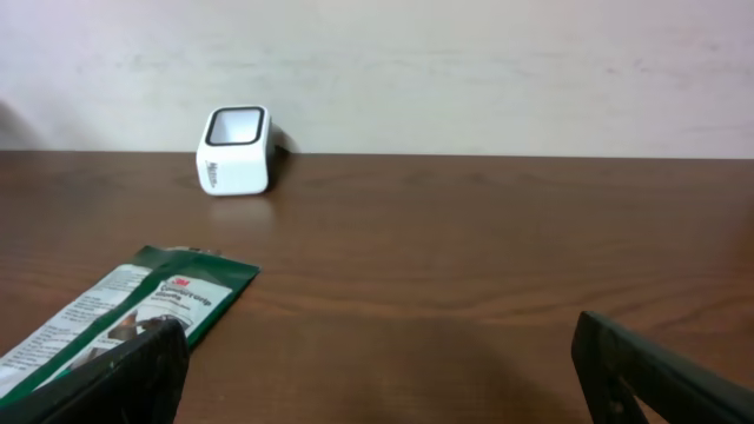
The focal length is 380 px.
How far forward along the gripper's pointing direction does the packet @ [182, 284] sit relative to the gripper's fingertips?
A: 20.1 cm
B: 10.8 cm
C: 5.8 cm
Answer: A
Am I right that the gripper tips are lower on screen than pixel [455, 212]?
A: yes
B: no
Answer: A
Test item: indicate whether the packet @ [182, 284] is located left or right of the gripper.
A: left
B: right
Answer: A
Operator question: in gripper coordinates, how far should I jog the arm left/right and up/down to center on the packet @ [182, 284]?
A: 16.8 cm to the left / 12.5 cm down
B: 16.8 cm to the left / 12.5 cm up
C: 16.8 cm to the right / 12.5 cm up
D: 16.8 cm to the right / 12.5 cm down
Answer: A
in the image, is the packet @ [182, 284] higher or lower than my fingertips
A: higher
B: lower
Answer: A
